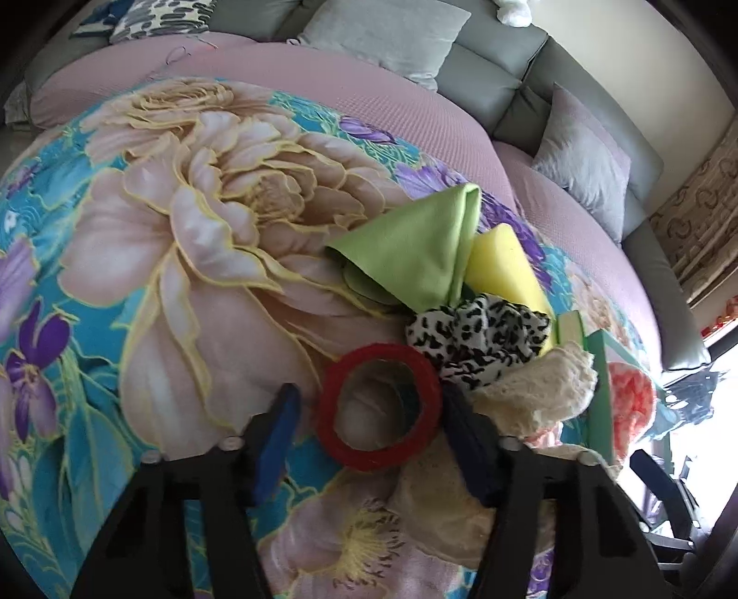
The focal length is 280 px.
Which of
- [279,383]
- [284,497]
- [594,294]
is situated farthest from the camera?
[594,294]

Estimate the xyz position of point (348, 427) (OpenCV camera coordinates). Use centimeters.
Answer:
(-0.9, 5.1, 12.3)

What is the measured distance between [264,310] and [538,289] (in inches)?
7.05

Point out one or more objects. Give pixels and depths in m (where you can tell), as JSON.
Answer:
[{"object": "green cloth", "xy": [415, 249], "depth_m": 0.144}, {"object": "yellow sponge", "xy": [503, 267], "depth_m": 0.141}, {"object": "leopard-print scrunchie", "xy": [480, 337], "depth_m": 0.118}, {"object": "cream lace cloth", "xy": [540, 392]}, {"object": "fuzzy red ring", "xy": [378, 410]}]

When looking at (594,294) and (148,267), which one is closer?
(148,267)

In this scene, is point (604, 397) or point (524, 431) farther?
point (604, 397)

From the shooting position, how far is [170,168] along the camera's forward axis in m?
0.140

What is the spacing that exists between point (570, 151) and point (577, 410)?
796 millimetres

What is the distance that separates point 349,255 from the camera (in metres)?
0.143

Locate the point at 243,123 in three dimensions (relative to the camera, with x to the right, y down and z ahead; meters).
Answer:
(-0.110, -0.172, 0.190)

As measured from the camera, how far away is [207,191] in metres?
0.146

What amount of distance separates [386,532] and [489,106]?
97.9 centimetres

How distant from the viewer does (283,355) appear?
0.128m

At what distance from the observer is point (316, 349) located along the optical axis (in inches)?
5.30

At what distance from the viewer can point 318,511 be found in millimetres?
102

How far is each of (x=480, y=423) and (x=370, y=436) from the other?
2.30 inches

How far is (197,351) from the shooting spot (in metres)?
0.113

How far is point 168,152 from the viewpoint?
14.4 cm
